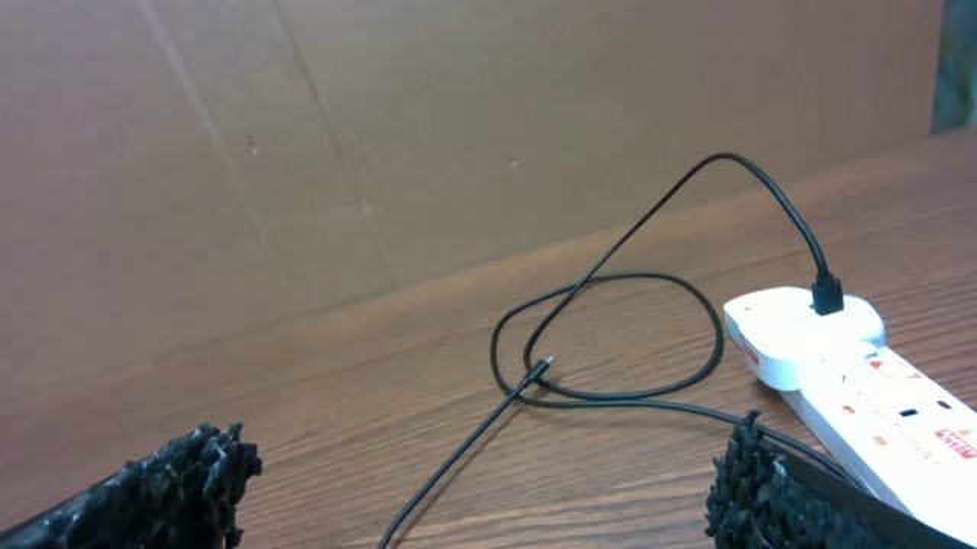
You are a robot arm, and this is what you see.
Measure how far the plug located at <826, 288> is from the gripper's fingertips. [inches]
10.3
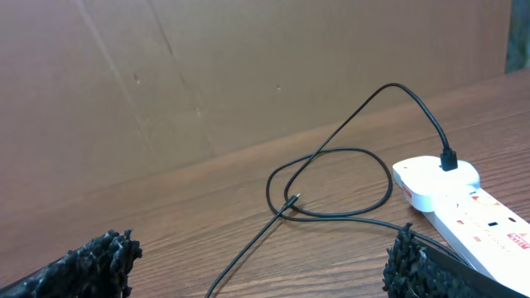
Measure how far the plug located at <448, 156> is from the gripper's fingertips. [inches]
10.3
